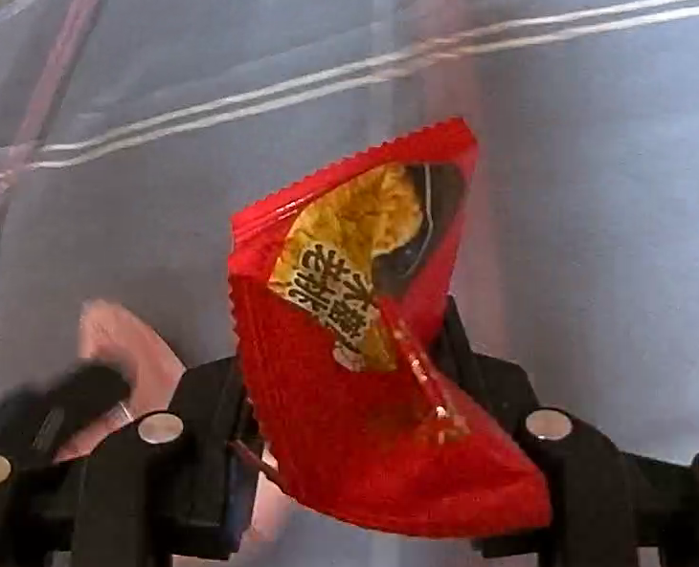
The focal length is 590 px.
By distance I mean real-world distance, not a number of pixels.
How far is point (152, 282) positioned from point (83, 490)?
251 mm

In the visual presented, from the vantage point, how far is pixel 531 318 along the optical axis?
22.7cm

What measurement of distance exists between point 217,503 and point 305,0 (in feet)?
1.217

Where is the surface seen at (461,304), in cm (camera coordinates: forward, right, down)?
(24.1, 4.6, 0.9)

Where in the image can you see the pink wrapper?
(132,341)

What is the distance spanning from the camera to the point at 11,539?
6.2cm

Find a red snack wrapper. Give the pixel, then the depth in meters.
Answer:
[376,341], 0.085 meters

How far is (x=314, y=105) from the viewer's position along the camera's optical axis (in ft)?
1.052

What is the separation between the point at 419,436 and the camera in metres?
0.078

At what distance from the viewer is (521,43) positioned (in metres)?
0.286

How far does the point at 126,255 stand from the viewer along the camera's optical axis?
32.4 centimetres

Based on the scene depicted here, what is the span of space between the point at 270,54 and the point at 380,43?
77mm

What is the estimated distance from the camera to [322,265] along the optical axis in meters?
0.088

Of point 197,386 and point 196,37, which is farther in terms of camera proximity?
point 196,37

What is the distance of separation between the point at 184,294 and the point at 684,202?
0.241 meters

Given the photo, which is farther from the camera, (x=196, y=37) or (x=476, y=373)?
(x=196, y=37)

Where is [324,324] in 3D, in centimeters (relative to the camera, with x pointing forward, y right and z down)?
(8.5, -0.4, 0.6)

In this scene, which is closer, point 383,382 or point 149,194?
point 383,382

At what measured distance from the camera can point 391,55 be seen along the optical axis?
317 mm
